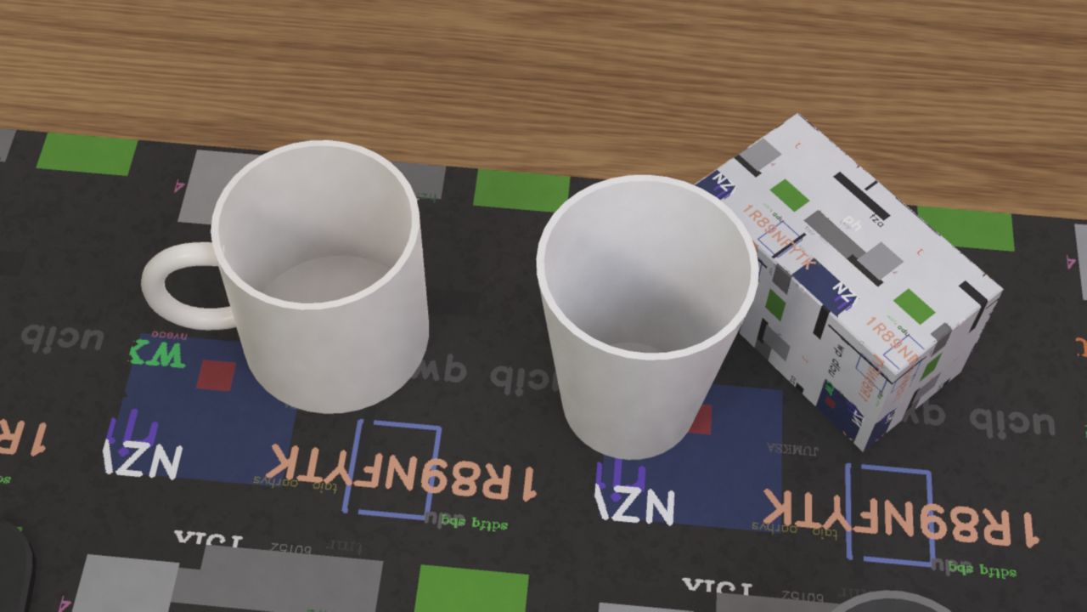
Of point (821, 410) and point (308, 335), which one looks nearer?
point (308, 335)

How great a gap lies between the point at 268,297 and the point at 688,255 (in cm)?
18.0

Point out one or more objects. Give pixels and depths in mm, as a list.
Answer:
- cup [642, 298]: 694 mm

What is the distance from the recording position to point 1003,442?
0.70m

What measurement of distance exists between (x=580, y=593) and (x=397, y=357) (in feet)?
0.44

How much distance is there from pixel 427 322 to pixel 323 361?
0.07 meters

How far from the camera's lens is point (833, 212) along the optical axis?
67.8 cm

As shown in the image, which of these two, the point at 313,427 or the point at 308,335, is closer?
the point at 308,335

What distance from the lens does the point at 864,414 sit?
0.67 m

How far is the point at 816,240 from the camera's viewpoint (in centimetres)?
66.9

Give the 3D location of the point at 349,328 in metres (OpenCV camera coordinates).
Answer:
(-0.082, 0.010, 0.643)

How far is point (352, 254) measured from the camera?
0.74 metres

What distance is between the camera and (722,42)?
78.81 inches

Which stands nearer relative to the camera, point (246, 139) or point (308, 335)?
point (308, 335)

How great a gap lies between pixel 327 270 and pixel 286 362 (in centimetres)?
8.3

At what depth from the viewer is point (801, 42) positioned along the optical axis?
2003 millimetres

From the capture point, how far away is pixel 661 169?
1.89m

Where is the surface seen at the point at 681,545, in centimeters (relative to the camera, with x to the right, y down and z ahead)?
(6.1, 10.5, 66.9)
